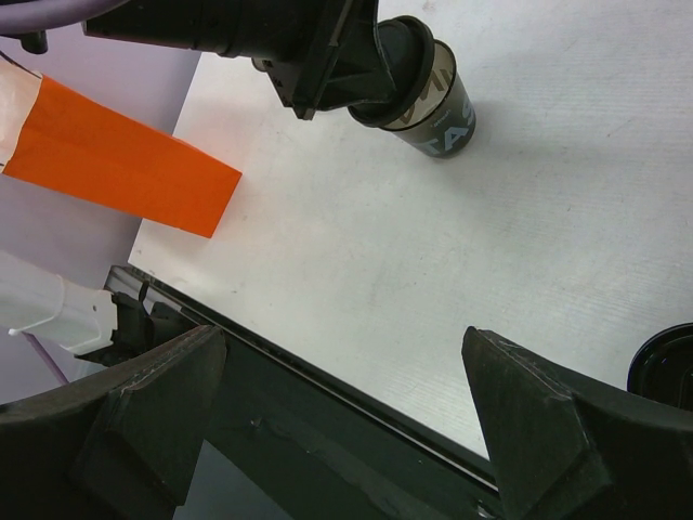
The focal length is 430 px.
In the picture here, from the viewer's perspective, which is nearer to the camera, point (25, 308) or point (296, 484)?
point (25, 308)

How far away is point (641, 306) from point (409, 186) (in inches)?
9.30

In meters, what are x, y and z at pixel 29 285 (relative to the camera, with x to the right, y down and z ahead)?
(-0.300, 0.026, 0.402)

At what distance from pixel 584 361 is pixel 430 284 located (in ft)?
0.480

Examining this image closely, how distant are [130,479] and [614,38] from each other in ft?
1.505

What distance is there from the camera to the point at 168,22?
7.49 inches

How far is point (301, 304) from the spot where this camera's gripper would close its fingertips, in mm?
367

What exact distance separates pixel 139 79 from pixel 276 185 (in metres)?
0.397

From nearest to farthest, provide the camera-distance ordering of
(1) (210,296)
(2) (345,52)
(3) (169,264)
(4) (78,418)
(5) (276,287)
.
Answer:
(4) (78,418)
(2) (345,52)
(5) (276,287)
(1) (210,296)
(3) (169,264)

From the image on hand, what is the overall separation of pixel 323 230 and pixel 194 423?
408mm

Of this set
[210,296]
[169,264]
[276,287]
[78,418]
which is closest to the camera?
[78,418]

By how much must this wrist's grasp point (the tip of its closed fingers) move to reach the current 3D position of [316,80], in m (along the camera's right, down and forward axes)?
(-0.013, -0.124, 0.102)

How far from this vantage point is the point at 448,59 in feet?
1.123

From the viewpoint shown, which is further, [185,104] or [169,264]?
[185,104]

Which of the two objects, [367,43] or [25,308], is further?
[25,308]

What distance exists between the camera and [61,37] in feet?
2.166

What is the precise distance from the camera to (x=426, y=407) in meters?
0.393

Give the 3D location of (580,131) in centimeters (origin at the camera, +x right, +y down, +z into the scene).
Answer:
(20.4, -11.0, 36.5)

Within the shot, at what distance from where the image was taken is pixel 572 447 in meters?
0.075

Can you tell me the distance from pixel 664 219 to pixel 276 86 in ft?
0.974

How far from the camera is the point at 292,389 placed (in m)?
0.491

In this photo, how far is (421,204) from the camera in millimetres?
443

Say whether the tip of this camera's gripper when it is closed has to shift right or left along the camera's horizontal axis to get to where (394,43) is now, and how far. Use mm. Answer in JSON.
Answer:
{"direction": "right", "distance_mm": 40}

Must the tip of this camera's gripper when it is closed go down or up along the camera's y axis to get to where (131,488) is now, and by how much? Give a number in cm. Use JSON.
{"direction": "down", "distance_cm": 2.6}

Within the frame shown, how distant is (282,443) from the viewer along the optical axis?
483mm

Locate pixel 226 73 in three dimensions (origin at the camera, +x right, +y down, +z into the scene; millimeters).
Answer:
(-200, -316, 721)

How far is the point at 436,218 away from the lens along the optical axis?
1.408 ft
